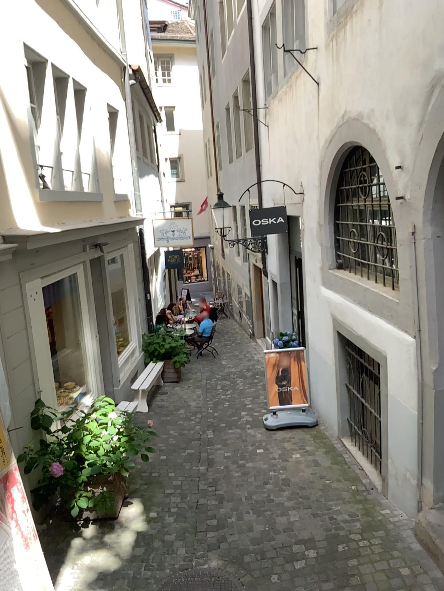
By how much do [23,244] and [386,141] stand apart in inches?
136

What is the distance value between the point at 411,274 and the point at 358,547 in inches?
91.7

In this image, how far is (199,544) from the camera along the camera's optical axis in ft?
14.8

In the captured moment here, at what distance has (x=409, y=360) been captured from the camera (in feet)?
14.0

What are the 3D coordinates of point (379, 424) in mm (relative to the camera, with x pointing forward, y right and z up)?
(4887, 1542, -1295)

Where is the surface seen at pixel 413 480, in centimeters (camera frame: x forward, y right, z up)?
(438, 169, -165)

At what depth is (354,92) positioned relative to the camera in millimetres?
4676

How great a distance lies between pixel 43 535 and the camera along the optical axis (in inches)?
182

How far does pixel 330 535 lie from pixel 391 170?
125 inches

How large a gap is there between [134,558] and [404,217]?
3.71 metres

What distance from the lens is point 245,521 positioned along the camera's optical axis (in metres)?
4.75

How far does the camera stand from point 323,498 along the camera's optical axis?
4.98 metres

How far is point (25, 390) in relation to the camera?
4824 millimetres

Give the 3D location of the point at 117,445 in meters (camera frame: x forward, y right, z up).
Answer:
(4.92, -1.04, -1.51)

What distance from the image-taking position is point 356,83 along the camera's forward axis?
15.1ft

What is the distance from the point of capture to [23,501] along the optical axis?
106 inches
